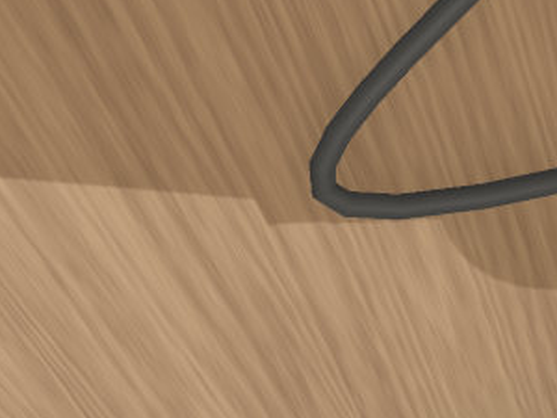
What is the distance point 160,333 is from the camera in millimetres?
220

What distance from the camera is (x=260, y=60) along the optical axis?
0.598 ft

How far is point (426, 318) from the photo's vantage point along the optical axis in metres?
0.230

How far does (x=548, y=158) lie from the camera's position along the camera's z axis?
0.679ft

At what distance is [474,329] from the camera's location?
234mm

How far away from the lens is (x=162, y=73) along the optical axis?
18.0cm

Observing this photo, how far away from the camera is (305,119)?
0.192 metres

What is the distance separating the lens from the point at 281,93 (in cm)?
18.7

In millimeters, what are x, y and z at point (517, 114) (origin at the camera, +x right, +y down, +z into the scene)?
(59, -24, 199)

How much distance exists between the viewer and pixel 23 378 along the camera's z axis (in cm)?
22.2
